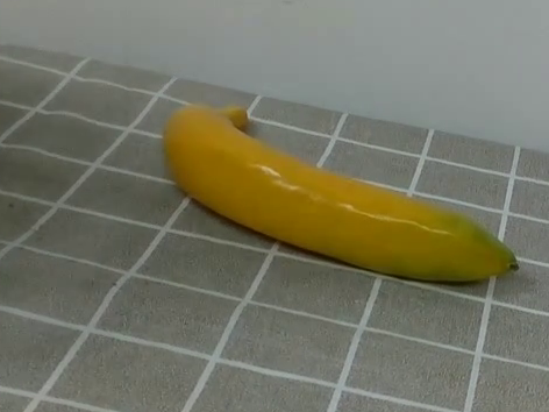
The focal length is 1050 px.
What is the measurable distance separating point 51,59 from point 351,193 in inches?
10.11

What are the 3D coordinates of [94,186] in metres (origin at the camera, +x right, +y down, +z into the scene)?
(-0.085, -0.008, 0.523)

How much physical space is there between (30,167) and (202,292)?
13.3 centimetres

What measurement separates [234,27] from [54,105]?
108 millimetres

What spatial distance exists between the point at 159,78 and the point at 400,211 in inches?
9.05

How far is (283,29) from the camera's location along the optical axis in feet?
1.994

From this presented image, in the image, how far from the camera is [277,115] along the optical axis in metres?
0.608

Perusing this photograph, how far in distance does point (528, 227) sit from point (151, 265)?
0.186 m

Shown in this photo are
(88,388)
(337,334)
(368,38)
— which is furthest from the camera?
(368,38)

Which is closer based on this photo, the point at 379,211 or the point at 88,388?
the point at 88,388

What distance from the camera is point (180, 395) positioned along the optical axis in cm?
39.2

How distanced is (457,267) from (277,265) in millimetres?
80

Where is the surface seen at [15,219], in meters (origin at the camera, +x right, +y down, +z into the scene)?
(-0.114, 0.007, 0.492)

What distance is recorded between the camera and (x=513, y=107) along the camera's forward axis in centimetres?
59.2

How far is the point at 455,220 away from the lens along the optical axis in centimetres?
45.8

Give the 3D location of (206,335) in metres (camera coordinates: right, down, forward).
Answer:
(-0.027, 0.052, 0.423)

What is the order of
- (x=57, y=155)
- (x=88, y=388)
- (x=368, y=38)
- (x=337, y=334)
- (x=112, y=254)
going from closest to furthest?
(x=88, y=388), (x=337, y=334), (x=112, y=254), (x=57, y=155), (x=368, y=38)

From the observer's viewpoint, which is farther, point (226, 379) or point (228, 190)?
point (228, 190)

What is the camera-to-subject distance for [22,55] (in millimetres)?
653

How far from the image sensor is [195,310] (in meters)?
0.439

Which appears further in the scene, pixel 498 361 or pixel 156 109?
pixel 156 109

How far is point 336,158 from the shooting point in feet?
1.856

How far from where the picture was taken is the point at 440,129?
2.004 ft
